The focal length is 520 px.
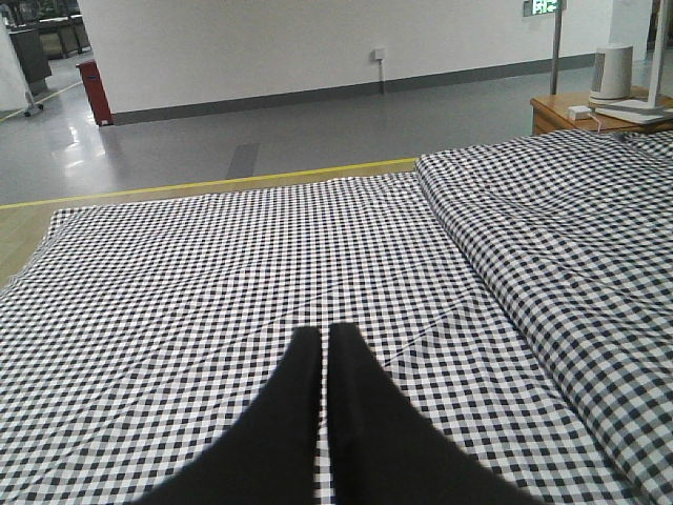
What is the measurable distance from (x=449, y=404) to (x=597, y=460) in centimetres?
17.8

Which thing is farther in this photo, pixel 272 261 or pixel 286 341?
pixel 272 261

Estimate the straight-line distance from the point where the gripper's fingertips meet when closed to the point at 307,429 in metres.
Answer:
0.044

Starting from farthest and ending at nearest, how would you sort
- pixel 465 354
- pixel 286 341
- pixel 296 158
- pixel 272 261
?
pixel 296 158, pixel 272 261, pixel 286 341, pixel 465 354

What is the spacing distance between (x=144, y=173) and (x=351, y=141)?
1.438m

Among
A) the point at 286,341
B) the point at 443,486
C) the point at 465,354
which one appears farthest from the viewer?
the point at 286,341

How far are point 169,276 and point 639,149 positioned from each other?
112.2 centimetres

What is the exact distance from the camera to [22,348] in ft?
3.117

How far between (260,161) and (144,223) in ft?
6.886

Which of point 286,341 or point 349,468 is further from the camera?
point 286,341

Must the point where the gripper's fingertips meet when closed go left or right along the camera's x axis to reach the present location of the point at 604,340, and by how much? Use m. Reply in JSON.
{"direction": "right", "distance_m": 0.346}

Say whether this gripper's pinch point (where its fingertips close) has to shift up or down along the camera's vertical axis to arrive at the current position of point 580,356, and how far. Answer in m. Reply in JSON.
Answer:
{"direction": "down", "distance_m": 0.127}

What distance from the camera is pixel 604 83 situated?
5.926ft

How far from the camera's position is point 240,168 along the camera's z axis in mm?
3369

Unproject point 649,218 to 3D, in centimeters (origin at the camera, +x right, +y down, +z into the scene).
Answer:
(56.0, -2.0, 90.6)

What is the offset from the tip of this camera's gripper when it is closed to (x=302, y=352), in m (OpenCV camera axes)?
(-0.005, -0.006, -0.019)

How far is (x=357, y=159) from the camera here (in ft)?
10.679

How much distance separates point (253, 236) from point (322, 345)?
115.0cm

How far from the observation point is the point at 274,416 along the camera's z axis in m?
0.079

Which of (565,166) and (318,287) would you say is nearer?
(318,287)

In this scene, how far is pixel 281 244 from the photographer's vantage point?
1180mm

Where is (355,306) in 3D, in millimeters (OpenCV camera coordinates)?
(55, 137, 923)

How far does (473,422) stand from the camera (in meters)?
0.662

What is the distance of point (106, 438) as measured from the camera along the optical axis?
72.5 centimetres

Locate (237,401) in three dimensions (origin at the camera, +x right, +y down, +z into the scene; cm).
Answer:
(-12.7, 24.9, 75.6)

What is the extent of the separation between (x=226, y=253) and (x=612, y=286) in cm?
77.0

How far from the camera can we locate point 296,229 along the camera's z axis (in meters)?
1.239
